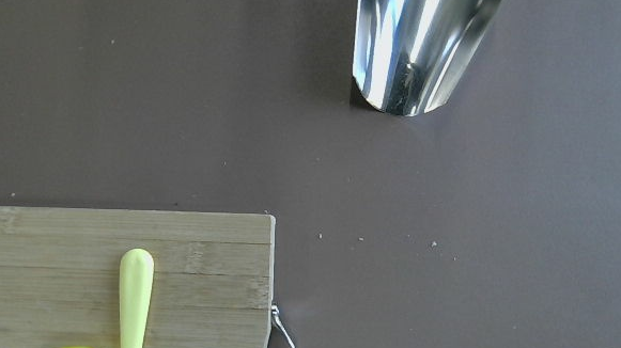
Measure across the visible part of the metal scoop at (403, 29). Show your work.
Actual size ≈ 8.5 cm
Endpoints: (356, 25), (482, 36)
Size in the image = √((482 - 356)² + (36 - 25)²) = 126 px
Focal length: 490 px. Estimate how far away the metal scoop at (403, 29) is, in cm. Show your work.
Depth = focal length × actual size / size in the image = 490 × 8.5 / 126 = 33.1 cm
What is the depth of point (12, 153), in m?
0.36
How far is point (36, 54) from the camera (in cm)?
36.6
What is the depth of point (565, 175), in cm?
35.1
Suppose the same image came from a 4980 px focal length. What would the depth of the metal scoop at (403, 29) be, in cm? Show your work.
Depth = focal length × actual size / size in the image = 4980 × 8.5 / 126 = 336.0 cm
